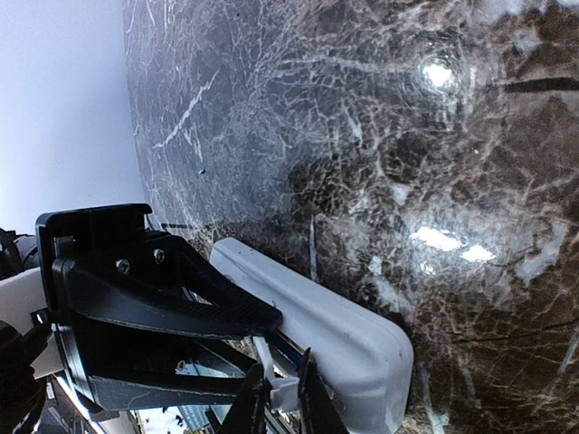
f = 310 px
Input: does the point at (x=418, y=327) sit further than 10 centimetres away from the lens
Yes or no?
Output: no
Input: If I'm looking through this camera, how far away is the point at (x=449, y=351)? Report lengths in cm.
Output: about 6.9 centimetres
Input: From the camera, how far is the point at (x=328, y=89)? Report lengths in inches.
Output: about 3.4 inches
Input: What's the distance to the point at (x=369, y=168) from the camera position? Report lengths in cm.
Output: about 8.1 centimetres
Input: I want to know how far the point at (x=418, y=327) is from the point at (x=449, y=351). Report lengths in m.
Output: about 0.012 metres
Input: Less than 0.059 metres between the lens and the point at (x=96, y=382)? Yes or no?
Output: no
